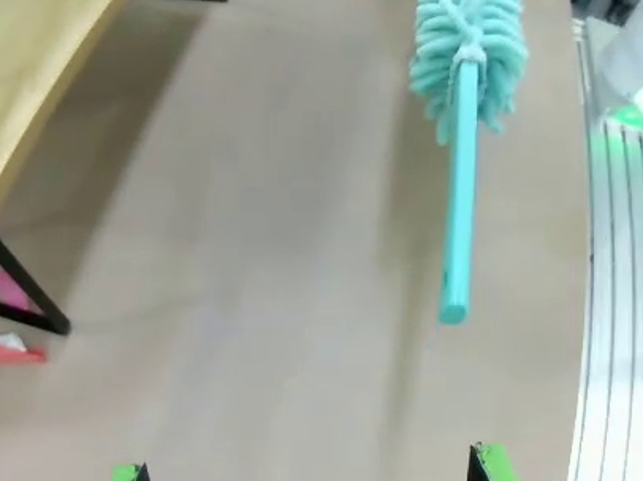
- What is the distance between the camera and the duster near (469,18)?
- 0.292 m.
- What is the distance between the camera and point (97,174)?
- 0.478 m.
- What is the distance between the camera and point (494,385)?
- 0.410 m.
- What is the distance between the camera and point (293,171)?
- 0.490 m.
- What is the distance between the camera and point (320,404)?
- 0.395 m.
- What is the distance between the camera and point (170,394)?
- 0.390 m.
